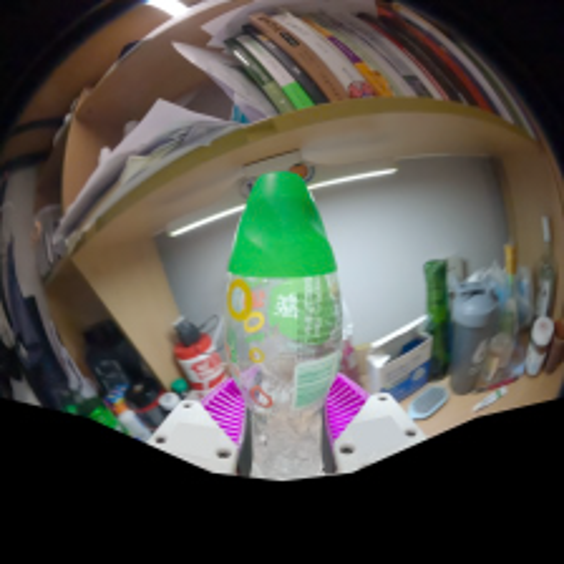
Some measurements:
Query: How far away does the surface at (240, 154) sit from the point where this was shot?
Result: About 18.3 cm from the camera.
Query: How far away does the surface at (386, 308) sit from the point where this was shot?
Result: About 54.1 cm from the camera.
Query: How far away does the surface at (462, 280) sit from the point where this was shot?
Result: About 45.2 cm from the camera.
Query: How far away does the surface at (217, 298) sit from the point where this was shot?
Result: About 63.4 cm from the camera.
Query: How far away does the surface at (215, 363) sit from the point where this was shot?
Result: About 46.6 cm from the camera.
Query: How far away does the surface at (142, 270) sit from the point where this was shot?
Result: About 43.8 cm from the camera.
